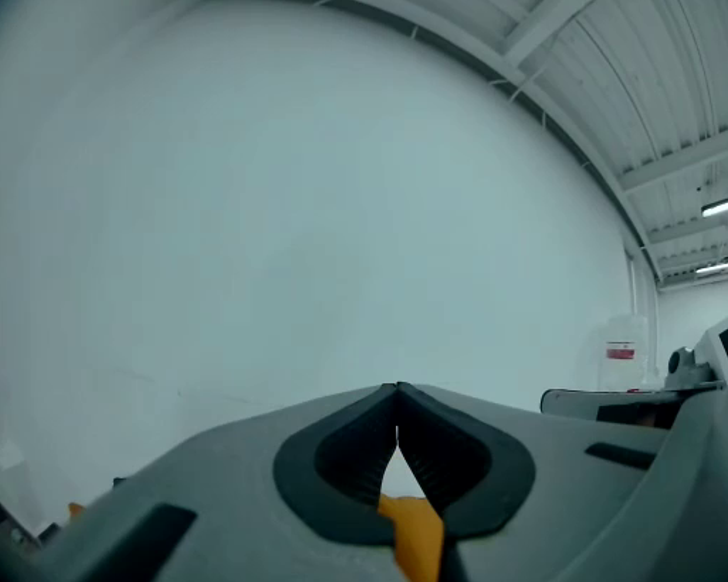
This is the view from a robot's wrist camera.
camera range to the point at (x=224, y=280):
42 cm
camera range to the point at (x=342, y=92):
55 cm
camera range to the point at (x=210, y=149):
43 cm
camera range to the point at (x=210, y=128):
43 cm
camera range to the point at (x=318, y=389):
44 cm
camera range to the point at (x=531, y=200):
76 cm
